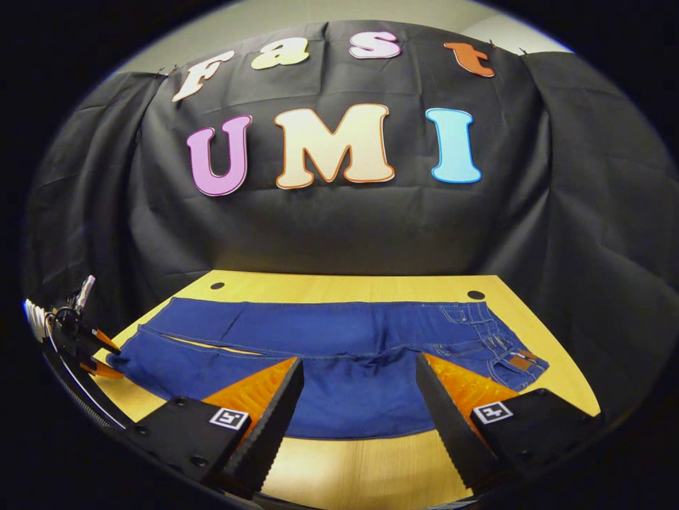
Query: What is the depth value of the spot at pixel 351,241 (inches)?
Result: 29.4 in
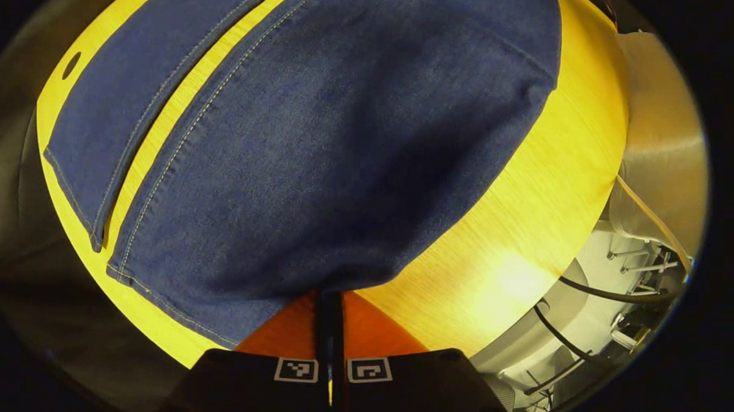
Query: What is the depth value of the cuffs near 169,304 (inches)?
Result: 5.0 in
